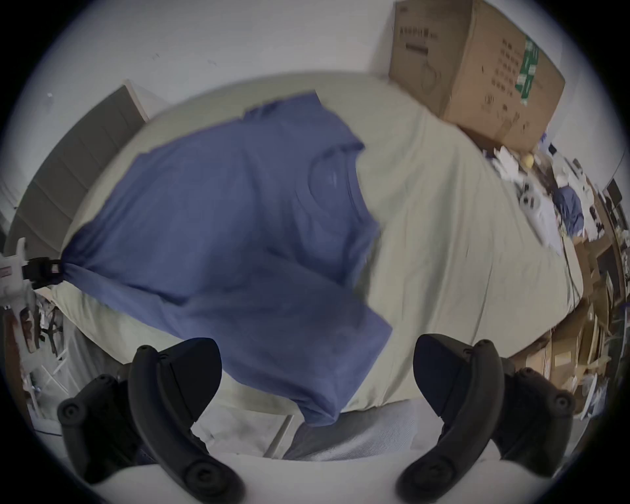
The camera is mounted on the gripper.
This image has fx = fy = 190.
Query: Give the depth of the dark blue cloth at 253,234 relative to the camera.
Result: around 212 millimeters
